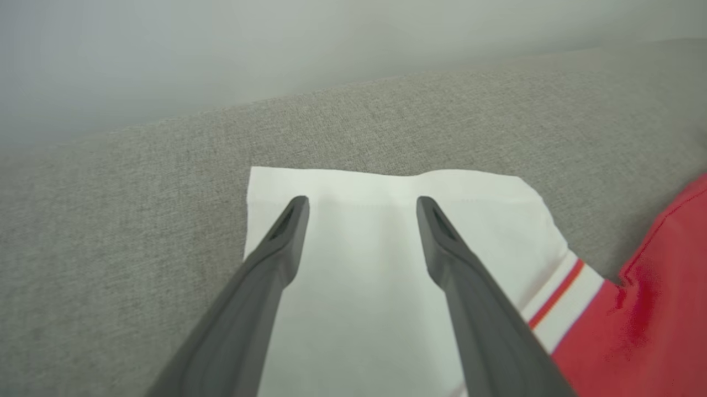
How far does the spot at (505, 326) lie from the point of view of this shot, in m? About 0.063 m from the camera.
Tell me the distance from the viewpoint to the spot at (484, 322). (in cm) 6.7 cm, roughly.
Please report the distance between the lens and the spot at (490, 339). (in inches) Close to 2.4 in.
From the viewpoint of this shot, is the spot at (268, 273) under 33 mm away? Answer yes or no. no
